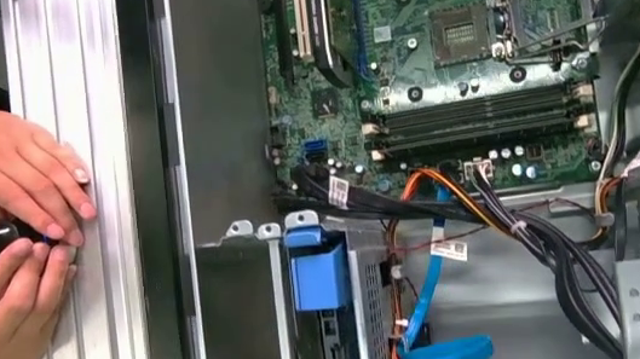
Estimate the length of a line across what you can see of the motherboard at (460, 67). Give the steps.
Physical size ~ 25.5 cm
Edges: (265, 67), (595, 67)
Size in the image = 595 - 265 = 330 px
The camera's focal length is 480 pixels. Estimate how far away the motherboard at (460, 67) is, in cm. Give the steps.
Depth = focal length * physical size / size in the image = 480 * 25.5 / 330 = 37.1 cm
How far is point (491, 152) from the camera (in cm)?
34.0
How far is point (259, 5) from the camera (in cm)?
39.7
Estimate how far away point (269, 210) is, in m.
0.37
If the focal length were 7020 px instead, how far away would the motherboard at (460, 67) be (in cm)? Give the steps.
Depth = focal length * physical size / size in the image = 7020 * 25.5 / 330 = 542.5 cm
